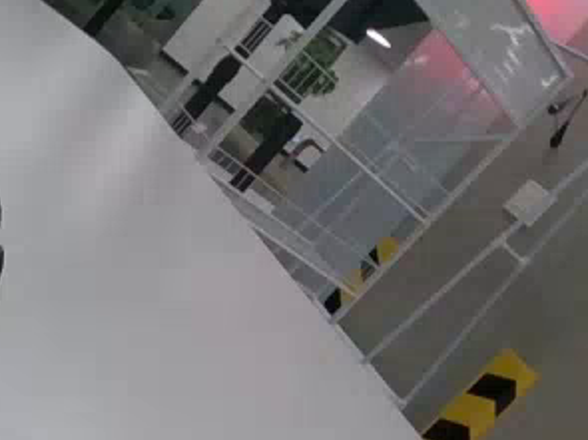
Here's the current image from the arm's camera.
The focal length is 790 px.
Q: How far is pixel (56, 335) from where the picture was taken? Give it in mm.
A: 289 millimeters
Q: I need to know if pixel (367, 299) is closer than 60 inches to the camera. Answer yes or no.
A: no
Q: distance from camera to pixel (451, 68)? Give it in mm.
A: 2723 millimeters
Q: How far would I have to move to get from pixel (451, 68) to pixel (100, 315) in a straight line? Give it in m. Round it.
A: 2.53 meters
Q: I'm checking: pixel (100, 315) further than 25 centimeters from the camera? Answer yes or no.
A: yes
